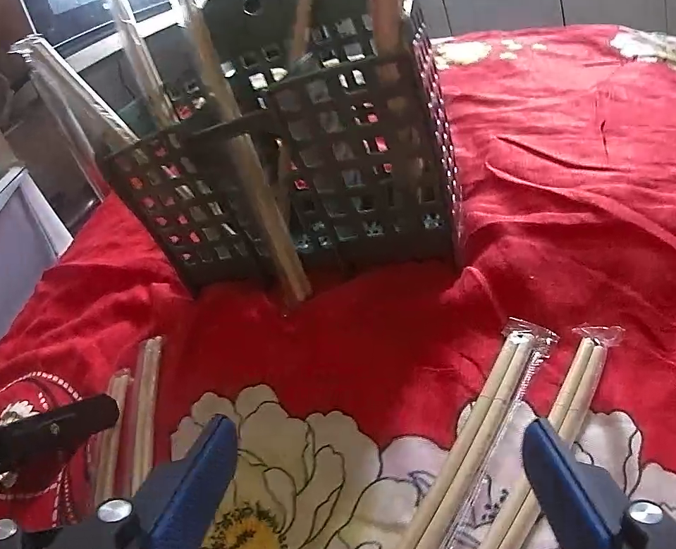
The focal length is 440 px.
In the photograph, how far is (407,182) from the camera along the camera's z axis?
0.600 feet

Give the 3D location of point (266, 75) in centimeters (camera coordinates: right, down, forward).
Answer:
(-4.3, -11.5, 22.9)

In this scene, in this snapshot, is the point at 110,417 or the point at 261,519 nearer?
the point at 261,519

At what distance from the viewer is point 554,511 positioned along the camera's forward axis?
0.077 metres

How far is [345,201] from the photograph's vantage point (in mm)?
198

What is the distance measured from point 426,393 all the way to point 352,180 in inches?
3.87

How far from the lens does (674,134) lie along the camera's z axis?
21.3cm

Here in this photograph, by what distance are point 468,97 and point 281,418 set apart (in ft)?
0.981

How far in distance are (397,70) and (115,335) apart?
0.239 meters

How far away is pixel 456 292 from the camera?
183 millimetres

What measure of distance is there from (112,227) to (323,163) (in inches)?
12.97

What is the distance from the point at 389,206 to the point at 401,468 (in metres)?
0.113

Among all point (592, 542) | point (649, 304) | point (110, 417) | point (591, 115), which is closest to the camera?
point (592, 542)

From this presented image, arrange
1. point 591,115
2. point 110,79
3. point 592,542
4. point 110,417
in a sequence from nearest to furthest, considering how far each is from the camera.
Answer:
point 592,542 < point 110,417 < point 591,115 < point 110,79

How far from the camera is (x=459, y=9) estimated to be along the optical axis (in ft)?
4.099

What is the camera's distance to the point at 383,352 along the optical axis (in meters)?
0.179

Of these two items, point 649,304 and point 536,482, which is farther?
point 649,304

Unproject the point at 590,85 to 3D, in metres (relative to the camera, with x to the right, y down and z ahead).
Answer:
(0.209, -0.168, 0.299)

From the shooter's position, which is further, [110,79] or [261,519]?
[110,79]

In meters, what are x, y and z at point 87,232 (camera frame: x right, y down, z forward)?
(-0.295, -0.054, 0.446)

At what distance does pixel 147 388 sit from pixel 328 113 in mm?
165

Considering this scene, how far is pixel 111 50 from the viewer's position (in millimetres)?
541

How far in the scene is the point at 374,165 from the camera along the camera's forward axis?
180 mm
